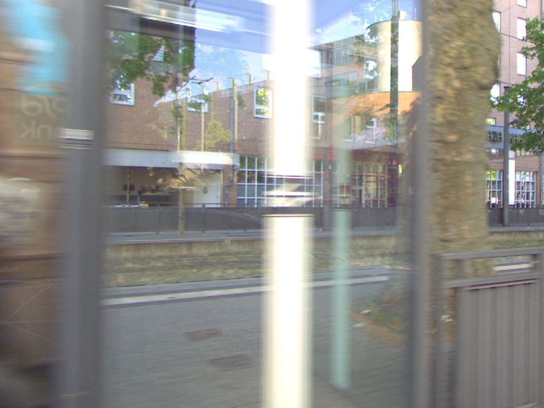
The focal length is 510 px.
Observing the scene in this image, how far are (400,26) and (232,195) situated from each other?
2745 centimetres

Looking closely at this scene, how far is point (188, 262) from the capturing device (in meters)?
11.3

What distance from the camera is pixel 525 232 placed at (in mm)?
18507

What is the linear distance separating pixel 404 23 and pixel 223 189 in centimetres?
2729

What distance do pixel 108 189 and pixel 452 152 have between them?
3.57 meters

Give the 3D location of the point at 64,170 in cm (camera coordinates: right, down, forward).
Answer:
(-64, -10, 170)

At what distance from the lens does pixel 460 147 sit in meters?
4.62

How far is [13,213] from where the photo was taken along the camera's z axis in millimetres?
1586

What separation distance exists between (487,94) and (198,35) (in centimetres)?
281

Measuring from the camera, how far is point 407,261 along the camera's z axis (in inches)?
189

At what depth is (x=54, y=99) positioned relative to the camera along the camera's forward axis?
1.64 m

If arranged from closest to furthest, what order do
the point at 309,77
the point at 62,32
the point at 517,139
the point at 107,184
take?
1. the point at 62,32
2. the point at 107,184
3. the point at 309,77
4. the point at 517,139

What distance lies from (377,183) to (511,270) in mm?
26791

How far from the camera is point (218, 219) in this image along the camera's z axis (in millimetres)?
17374

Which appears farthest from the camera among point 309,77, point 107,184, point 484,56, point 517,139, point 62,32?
point 517,139

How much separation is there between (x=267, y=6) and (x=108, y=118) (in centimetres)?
74

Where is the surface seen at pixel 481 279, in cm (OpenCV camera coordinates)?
(205, 71, 475)

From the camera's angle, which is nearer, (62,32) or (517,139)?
(62,32)

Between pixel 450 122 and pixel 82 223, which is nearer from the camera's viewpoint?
pixel 82 223

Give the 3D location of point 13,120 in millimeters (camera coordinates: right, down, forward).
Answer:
(-749, -238, 1609)

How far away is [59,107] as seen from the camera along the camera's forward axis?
1645 millimetres

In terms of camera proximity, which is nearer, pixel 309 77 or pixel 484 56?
pixel 309 77

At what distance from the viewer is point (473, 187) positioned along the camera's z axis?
186 inches
